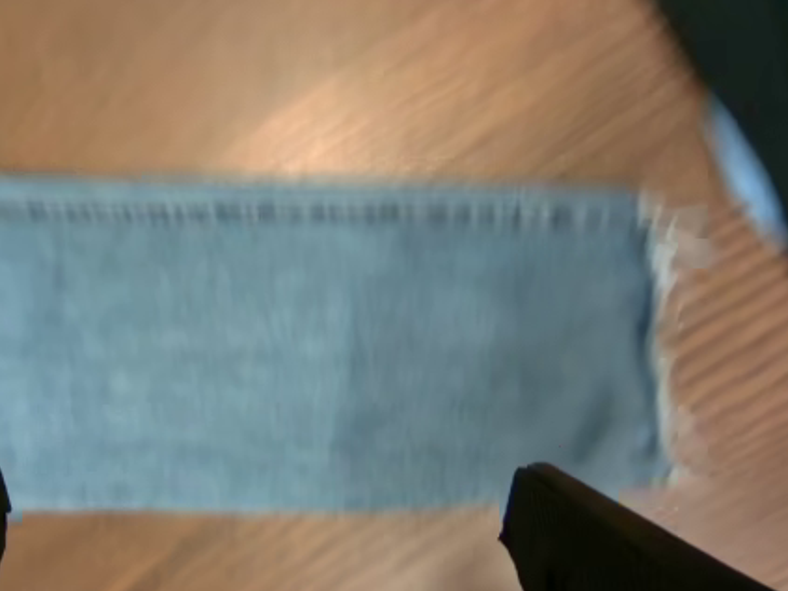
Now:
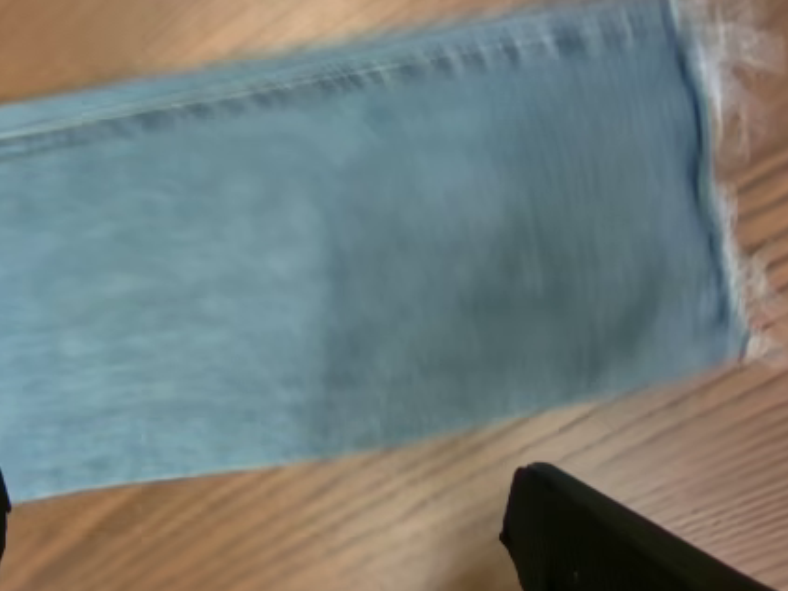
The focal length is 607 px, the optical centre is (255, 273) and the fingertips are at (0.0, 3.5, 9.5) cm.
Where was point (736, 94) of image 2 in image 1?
[678, 281]
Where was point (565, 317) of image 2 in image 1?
[531, 428]
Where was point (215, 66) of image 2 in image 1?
[277, 184]
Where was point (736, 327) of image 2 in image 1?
[663, 459]
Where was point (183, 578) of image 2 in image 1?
out of view
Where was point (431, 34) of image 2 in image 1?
[461, 192]
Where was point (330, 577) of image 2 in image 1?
out of view
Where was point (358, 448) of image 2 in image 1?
[348, 507]
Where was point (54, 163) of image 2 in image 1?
[142, 233]
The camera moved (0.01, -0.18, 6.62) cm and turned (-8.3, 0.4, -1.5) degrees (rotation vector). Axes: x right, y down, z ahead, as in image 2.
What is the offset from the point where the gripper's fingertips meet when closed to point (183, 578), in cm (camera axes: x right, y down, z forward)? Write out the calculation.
Match in image 1: out of view, so can't triangulate
Depth by eye ≈ 31.1 cm
Right of the camera ≈ -3.7 cm
Down from the camera ≈ 15.8 cm
Offset = (right, down, depth) - fingertips = (-3.7, 15.8, 31.1) - (0.0, 3.5, 9.5) = (-3.7, 12.3, 21.6) cm
Would the fingertips close on that exact spot? no
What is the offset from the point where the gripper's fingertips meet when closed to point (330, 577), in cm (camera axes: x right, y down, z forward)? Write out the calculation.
Match in image 1: out of view, so can't triangulate
Depth by eye ≈ 29.0 cm
Right of the camera = (x - centre x) × depth / focal length = (330 - 255) × 29.0 / 607 = 3.6 cm
Down from the camera = (y - centre y) × depth / focal length = (577 - 273) × 29.0 / 607 = 14.5 cm
Offset = (right, down, depth) - fingertips = (3.6, 14.5, 29.0) - (0.0, 3.5, 9.5) = (3.6, 11.0, 19.5) cm
Would the fingertips close on that exact spot? no
